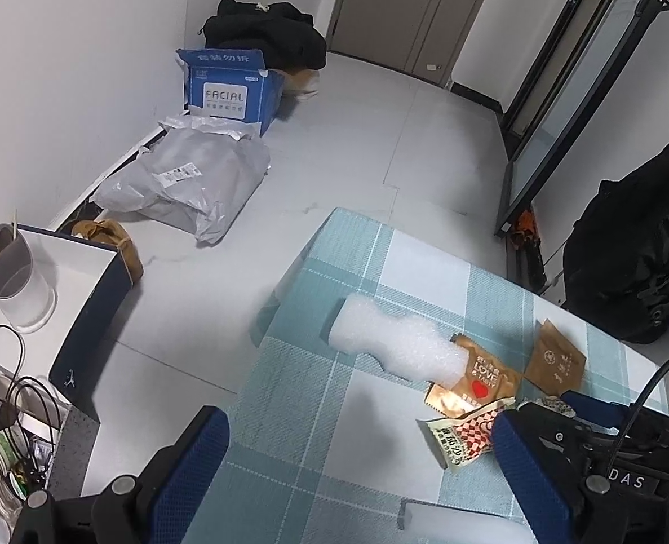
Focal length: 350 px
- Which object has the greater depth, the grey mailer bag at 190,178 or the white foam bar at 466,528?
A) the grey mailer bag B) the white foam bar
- A) the grey mailer bag
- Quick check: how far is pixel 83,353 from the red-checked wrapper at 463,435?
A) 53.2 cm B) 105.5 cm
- A) 53.2 cm
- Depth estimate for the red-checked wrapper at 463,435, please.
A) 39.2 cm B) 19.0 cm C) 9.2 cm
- B) 19.0 cm
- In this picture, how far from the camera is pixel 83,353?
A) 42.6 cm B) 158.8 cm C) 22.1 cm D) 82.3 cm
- A) 42.6 cm
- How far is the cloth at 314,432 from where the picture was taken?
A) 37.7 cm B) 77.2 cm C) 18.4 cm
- C) 18.4 cm
